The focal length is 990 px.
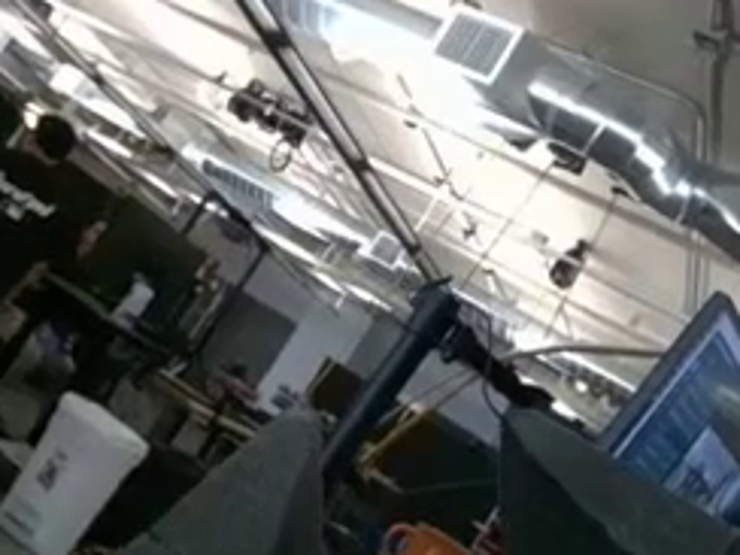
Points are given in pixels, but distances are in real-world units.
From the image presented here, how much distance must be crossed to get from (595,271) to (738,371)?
416.4cm

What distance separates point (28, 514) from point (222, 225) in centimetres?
190.4

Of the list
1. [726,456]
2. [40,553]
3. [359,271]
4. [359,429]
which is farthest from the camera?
[359,271]

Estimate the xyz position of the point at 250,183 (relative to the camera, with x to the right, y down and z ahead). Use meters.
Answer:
(-0.671, -0.521, 5.429)

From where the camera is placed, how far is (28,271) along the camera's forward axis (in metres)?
4.22

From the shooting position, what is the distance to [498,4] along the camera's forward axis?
3.99 meters

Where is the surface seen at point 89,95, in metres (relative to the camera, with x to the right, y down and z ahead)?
(-1.551, -1.003, 5.345)

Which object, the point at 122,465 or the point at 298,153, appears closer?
the point at 122,465

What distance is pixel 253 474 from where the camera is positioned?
0.283ft

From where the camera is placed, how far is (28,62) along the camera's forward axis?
528.1cm

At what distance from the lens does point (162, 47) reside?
5.20 metres

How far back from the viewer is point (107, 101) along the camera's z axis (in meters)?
5.36

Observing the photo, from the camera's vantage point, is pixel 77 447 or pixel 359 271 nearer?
pixel 77 447

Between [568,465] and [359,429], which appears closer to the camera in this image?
[568,465]

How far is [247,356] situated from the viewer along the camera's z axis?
508.5 cm

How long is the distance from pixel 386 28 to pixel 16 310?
208.3 cm

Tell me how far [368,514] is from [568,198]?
376.3 cm

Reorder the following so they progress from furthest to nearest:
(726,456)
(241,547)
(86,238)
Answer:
(86,238)
(726,456)
(241,547)

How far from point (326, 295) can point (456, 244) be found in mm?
776

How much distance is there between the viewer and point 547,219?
17.044 feet

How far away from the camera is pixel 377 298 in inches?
206.19

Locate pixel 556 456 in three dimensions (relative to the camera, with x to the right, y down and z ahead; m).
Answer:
(0.017, 0.017, 0.092)

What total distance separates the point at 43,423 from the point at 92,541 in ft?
2.33
